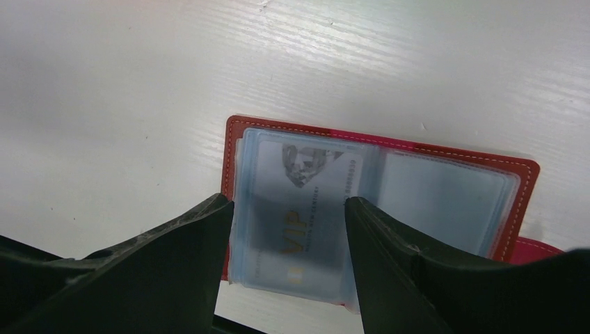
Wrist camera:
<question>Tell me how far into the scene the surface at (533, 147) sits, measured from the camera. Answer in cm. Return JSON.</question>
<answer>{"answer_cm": 14.6}</answer>
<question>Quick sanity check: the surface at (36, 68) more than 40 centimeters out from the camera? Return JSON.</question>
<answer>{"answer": false}</answer>
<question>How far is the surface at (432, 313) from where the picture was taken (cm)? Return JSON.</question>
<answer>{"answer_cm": 6.1}</answer>
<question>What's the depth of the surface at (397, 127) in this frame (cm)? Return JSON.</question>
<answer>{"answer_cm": 15.6}</answer>
